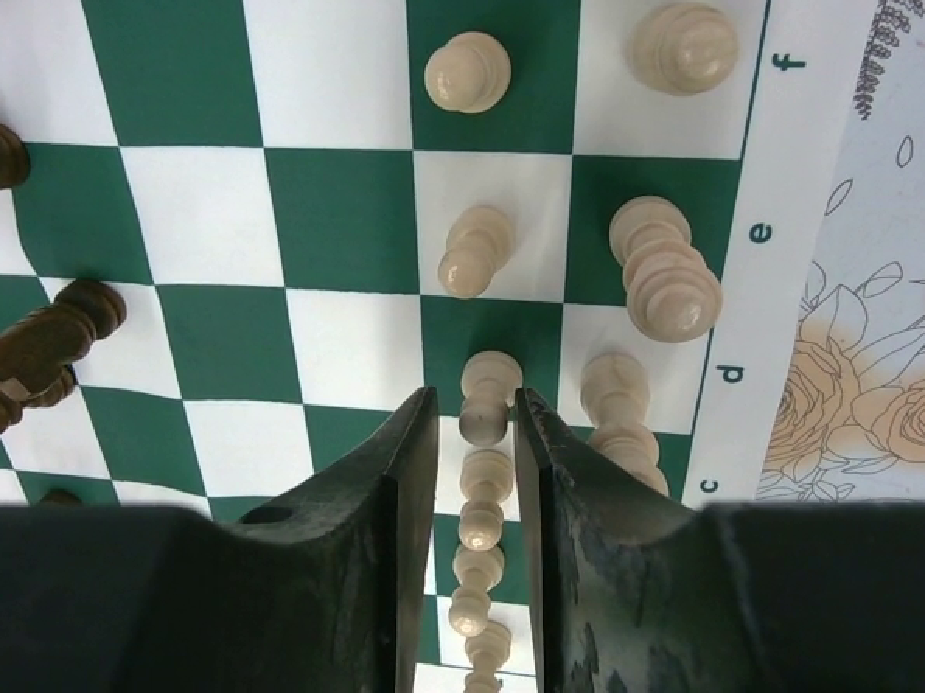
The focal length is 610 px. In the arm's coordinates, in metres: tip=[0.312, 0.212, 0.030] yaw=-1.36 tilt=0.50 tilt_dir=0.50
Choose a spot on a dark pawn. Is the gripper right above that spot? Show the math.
Dark pawn: pixel (0, 153)
Spot straight below the gripper: (471, 405)
Offset right in the picture ≈ -0.119 m
Offset up in the picture ≈ 0.059 m
Picture right, in the arm's axes = (cos(yaw), sin(yaw)) = (cos(-1.36), sin(-1.36)) = (0.209, -0.978)
Picture up, in the arm's axes = (-sin(yaw), cos(yaw)) = (0.978, 0.209)
Move = offset right × picture right + offset up × picture up = -0.119 × (0.209, -0.978) + 0.059 × (0.978, 0.209) = (0.033, 0.129) m
New position = tip + move = (0.312, 0.212) + (0.033, 0.129) = (0.345, 0.341) m
Length of the move = √(0.033² + 0.129²) = 0.133 m
Lined up (within 0.02 m)? 0.133 ≥ 0.02, so no
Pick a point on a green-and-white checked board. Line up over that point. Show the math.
Green-and-white checked board: pixel (249, 163)
Spot straight below the gripper: (471, 405)
Offset right in the picture ≈ -0.057 m
Offset up in the picture ≈ 0.055 m
Picture right, in the arm's axes = (cos(yaw), sin(yaw)) = (cos(-1.36), sin(-1.36)) = (0.209, -0.978)
Picture up, in the arm's axes = (-sin(yaw), cos(yaw)) = (0.978, 0.209)
Move = offset right × picture right + offset up × picture up = -0.057 × (0.209, -0.978) + 0.055 × (0.978, 0.209) = (0.042, 0.067) m
New position = tip + move = (0.312, 0.212) + (0.042, 0.067) = (0.354, 0.279) m
Length of the move = √(0.042² + 0.067²) = 0.079 m
Lined up before the move (within 0.02 m)? 0.079 ≥ 0.02, so no
